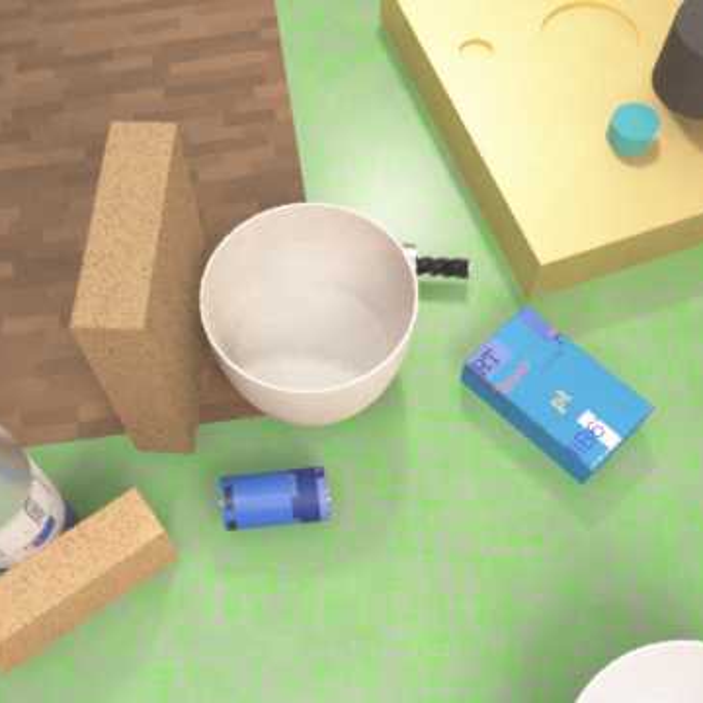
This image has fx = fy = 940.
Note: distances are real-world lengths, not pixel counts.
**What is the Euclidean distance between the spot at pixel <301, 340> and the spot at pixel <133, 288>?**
15 cm

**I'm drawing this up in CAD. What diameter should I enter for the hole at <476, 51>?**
2 cm

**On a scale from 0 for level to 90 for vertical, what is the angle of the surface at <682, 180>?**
0°

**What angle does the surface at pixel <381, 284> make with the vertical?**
11°

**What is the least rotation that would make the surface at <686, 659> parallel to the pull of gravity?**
9°

